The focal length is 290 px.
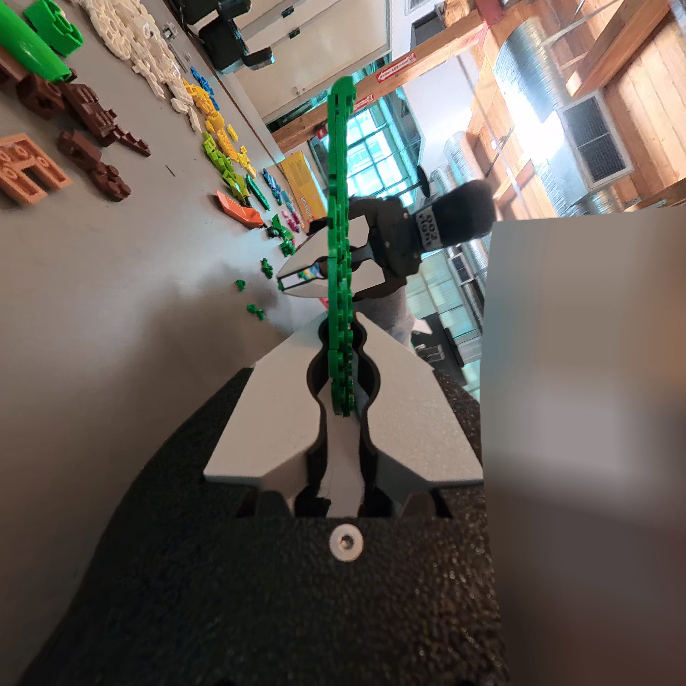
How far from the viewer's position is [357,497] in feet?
0.893

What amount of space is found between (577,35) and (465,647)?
179.19 inches

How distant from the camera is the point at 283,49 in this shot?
3.713m

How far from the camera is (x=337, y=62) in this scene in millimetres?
4185

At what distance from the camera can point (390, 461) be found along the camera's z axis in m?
0.068

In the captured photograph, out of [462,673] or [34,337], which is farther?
[34,337]

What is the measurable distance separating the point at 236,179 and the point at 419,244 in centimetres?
20.0

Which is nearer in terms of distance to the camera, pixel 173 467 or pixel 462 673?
pixel 462 673

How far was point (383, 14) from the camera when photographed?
12.485ft

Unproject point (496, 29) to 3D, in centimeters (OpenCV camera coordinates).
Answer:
(156.7, -320.5, 293.9)

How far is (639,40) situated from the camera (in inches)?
86.68

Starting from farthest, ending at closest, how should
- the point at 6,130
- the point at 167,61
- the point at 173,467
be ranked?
the point at 167,61
the point at 6,130
the point at 173,467

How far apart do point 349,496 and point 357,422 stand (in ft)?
0.465

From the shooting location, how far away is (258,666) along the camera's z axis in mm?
38

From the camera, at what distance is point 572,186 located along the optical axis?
91.73 inches

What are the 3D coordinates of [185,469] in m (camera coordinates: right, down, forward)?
(-0.035, 0.029, 0.065)

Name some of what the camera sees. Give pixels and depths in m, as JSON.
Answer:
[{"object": "table", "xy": [112, 297], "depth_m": 0.107}]

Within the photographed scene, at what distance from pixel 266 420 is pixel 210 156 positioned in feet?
0.916
